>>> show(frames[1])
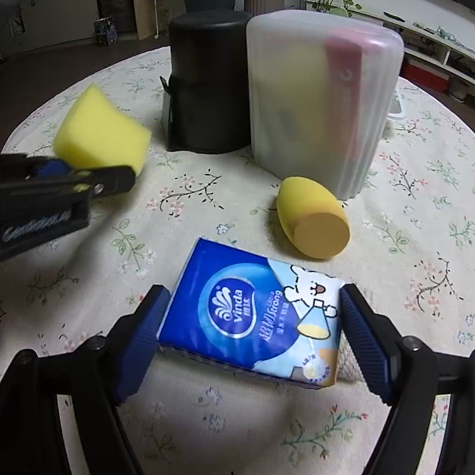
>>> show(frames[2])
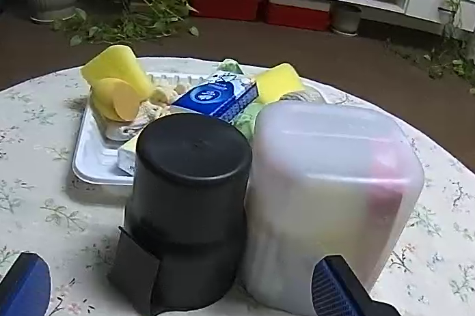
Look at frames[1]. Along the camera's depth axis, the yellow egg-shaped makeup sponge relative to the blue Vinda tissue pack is farther.
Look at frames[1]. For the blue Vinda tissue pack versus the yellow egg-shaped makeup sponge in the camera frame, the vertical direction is down.
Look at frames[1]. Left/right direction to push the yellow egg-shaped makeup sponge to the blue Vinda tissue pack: left.
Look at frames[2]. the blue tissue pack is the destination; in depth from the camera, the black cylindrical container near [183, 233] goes farther
